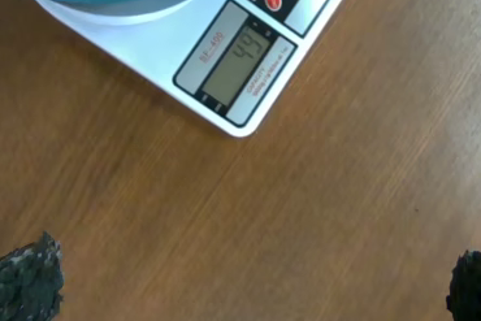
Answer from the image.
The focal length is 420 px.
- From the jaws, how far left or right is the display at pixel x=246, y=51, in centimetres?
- Left: 1.1 cm.
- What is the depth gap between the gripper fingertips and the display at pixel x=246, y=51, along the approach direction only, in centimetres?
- Around 20.0 cm.
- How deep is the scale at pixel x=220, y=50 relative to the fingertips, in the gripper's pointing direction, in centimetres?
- Around 19.8 cm.
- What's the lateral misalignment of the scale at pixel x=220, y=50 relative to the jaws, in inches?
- Left: 1.1 in.
